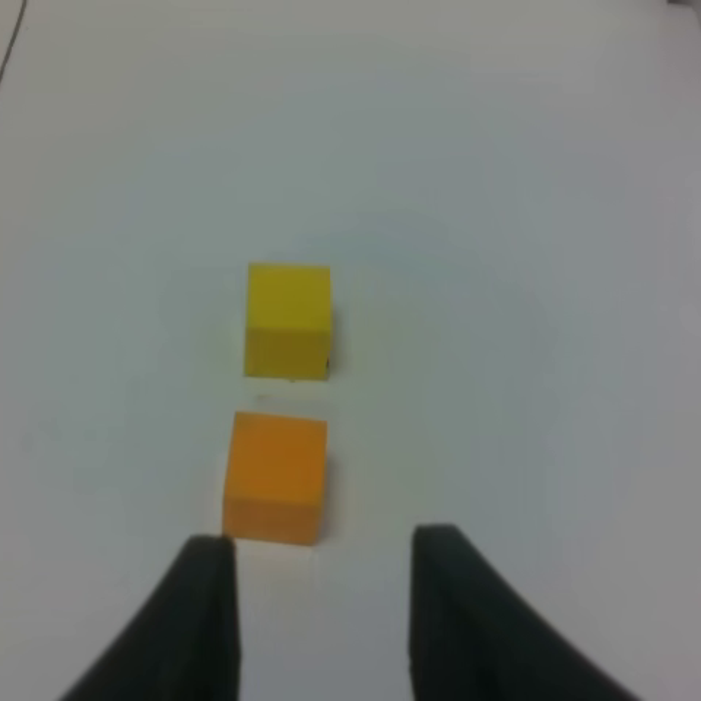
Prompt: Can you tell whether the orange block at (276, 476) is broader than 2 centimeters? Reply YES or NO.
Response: YES.

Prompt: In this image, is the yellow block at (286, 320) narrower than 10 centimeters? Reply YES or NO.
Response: YES.

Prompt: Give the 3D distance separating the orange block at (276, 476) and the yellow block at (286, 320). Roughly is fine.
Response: Approx. 8 centimeters.

